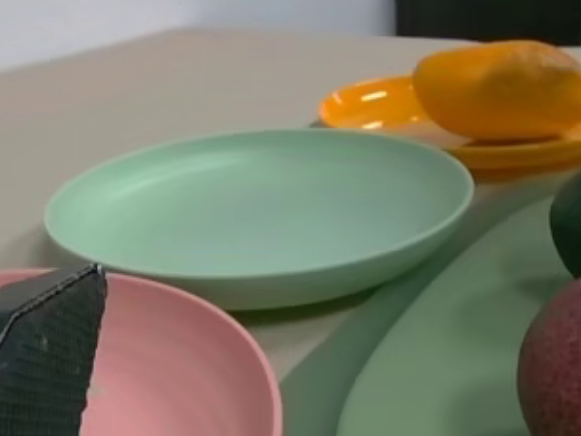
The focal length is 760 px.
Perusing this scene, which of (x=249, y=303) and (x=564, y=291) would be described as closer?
(x=564, y=291)

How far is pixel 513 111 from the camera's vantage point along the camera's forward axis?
0.43 metres

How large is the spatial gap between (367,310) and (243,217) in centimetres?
10.6

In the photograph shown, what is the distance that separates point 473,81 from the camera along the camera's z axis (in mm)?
436

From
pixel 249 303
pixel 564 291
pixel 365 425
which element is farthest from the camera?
pixel 249 303

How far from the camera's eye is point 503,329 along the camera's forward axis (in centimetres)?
25.7

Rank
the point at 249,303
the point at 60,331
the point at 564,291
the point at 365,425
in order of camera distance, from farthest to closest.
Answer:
the point at 249,303
the point at 365,425
the point at 564,291
the point at 60,331

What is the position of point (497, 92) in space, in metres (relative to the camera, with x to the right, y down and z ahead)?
(0.119, -0.072, 0.430)

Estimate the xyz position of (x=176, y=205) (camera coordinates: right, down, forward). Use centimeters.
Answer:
(-5.6, -0.6, 37.8)

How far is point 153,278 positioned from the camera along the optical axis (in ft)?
0.88

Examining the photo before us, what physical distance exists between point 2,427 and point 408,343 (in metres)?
0.20

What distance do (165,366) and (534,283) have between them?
144 millimetres

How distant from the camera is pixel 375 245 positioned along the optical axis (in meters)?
0.32

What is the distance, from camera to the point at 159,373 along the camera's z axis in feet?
0.76

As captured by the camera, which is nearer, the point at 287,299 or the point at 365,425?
the point at 365,425

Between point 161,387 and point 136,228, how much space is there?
140 mm

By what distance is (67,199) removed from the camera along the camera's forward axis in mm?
354

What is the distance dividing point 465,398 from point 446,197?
133 millimetres

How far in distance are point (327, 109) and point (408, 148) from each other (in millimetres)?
100

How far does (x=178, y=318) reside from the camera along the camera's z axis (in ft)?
0.81

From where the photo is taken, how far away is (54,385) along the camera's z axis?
0.270ft

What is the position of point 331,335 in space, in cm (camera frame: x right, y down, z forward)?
(1.4, 4.1, 26.1)

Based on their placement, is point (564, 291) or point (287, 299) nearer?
point (564, 291)
